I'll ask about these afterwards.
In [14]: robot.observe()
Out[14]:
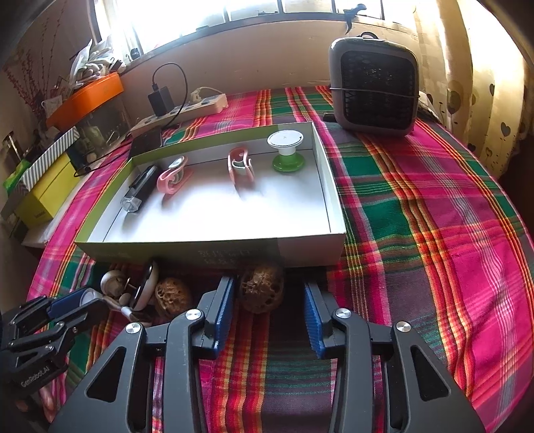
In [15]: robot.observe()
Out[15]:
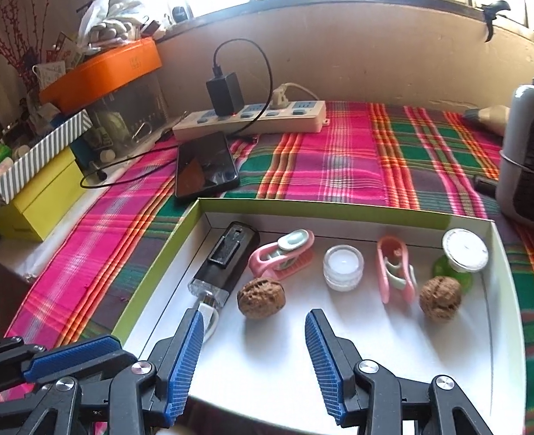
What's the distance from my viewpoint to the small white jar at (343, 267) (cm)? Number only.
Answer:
16.5
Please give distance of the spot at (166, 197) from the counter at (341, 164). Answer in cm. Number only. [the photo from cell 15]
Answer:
20.5
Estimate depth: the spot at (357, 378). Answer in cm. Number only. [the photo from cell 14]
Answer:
4.4
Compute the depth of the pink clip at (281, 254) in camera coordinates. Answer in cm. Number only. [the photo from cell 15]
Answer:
18.2
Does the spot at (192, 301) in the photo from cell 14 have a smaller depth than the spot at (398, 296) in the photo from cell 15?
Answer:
Yes.
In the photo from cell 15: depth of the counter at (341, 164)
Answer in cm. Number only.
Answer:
28.5
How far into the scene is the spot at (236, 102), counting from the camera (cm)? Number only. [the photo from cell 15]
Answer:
40.8
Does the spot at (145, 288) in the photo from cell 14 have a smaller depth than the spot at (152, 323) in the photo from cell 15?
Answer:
Yes.
